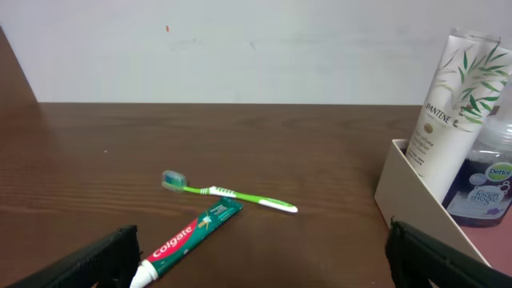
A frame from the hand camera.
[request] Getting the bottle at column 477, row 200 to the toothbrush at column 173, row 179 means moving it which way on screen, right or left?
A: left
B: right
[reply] A
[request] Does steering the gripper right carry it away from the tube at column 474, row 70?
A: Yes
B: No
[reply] B
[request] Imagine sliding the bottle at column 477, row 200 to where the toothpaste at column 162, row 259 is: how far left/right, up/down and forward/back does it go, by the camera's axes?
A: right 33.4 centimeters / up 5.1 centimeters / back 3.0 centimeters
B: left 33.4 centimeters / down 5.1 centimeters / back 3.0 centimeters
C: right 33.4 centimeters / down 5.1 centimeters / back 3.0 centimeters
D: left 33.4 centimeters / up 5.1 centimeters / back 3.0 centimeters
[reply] B
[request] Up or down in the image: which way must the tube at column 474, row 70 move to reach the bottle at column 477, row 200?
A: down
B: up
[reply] A
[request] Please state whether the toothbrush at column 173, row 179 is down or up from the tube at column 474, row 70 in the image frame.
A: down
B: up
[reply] A
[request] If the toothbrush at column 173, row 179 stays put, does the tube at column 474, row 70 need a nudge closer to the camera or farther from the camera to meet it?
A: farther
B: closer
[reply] A
